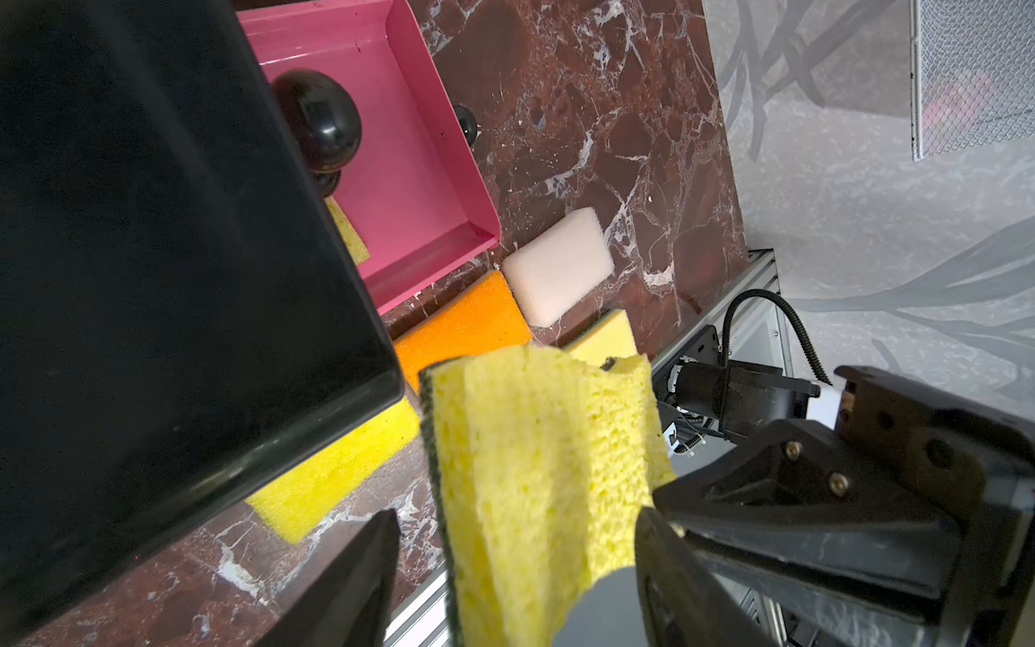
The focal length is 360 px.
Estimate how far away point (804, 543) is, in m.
0.115
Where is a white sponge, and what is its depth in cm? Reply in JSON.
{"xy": [562, 266], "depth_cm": 35.3}
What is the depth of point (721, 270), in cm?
55.3
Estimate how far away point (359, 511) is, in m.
0.293
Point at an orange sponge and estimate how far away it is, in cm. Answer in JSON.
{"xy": [480, 324], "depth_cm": 31.7}
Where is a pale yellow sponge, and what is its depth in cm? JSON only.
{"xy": [544, 441], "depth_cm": 9.2}
